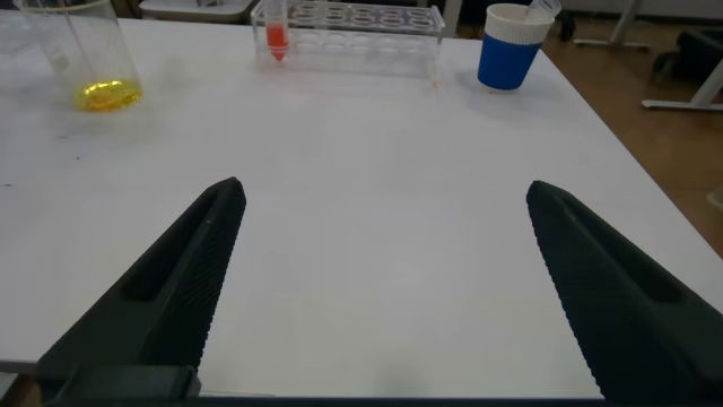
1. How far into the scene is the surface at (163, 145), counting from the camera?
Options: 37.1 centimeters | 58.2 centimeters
37.1 centimeters
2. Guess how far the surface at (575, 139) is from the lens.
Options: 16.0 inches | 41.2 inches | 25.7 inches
16.0 inches
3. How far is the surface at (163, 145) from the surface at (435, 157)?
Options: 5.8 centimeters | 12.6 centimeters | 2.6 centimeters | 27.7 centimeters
27.7 centimeters
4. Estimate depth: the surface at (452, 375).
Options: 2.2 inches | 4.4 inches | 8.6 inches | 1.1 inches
8.6 inches
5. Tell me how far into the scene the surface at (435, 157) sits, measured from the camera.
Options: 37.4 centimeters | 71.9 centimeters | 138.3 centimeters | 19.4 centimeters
37.4 centimeters
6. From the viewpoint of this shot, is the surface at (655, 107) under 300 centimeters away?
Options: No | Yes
Yes
